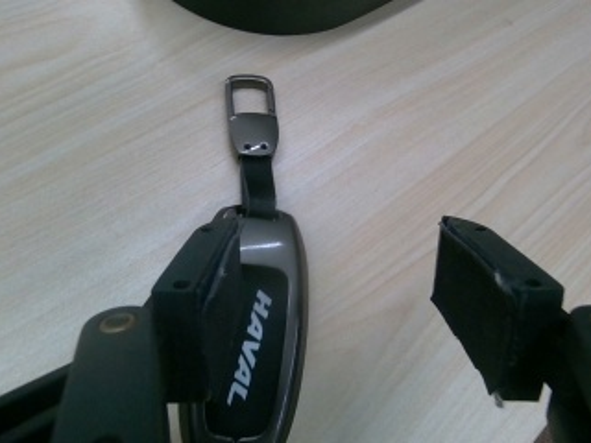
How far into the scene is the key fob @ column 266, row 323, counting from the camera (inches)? 5.2 in.
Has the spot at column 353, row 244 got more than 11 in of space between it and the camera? No.
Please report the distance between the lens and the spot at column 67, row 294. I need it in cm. 14.0 cm.
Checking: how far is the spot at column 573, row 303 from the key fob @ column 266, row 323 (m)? 0.141 m.
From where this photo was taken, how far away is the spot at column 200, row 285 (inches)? 2.8 in.
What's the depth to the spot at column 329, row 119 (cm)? 18.4 cm.
